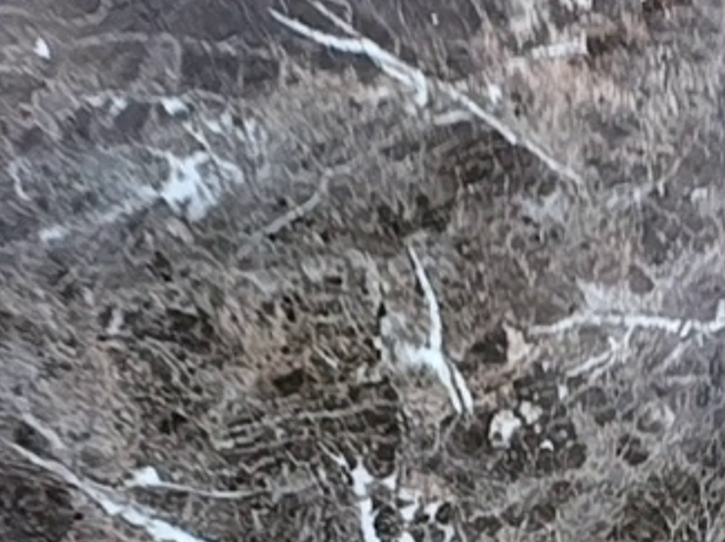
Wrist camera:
Query: Can you tell if the spot at (547, 326) is closer to the camera than the spot at (206, 324)?
a) No
b) Yes
Result: a) No
Query: The spot at (333, 279) is how far from the camera?
a) 59 centimetres
b) 30 centimetres
c) 82 centimetres
d) 42 centimetres
Result: b) 30 centimetres
Query: Give the depth of the spot at (587, 36) relative to the camera.
a) 21 centimetres
b) 40 centimetres
Result: b) 40 centimetres
Query: What's the distance from my viewpoint to the spot at (407, 90)?
a) 53 centimetres
b) 34 centimetres
c) 126 centimetres
d) 82 centimetres
Result: b) 34 centimetres
Query: From the camera's point of view, is the spot at (449, 449) more than 70 centimetres away?
a) Yes
b) No
Result: b) No
Query: Find the distance between the spot at (547, 326) and the spot at (407, 90).
a) 6 centimetres
b) 12 centimetres
Result: b) 12 centimetres
Query: Could you estimate how far the spot at (496, 70) is from the camera?
a) 64 centimetres
b) 37 centimetres
Result: b) 37 centimetres
